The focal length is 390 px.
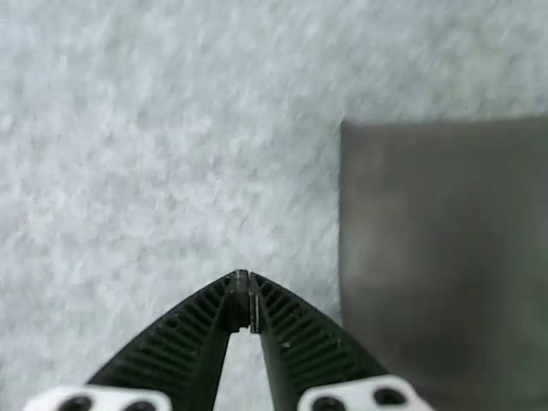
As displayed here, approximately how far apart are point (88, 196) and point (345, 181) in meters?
0.107

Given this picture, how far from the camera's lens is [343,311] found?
0.551ft

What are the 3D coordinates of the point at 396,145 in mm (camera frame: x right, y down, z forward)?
(53, -22, 155)

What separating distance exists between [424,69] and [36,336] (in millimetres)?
203

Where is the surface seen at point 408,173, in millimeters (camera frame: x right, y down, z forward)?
(57, -11, 155)

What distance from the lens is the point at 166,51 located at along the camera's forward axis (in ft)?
0.484

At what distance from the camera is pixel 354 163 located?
15.7 centimetres

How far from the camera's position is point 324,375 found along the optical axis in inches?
3.13

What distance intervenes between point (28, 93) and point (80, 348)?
114 mm

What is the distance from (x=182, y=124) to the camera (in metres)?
0.154

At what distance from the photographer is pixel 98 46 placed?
0.484ft

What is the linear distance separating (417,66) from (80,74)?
128 millimetres

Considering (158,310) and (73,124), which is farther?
(158,310)

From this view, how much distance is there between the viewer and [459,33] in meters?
0.145

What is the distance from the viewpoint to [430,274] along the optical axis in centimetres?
15.8

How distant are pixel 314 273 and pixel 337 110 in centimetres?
7.0

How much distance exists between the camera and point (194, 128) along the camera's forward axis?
0.155m

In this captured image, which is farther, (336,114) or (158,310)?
(158,310)

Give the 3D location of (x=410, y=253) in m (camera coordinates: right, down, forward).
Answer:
(0.058, 0.021, 0.157)

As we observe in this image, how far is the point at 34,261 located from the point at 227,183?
0.092 meters

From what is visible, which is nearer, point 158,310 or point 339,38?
point 339,38
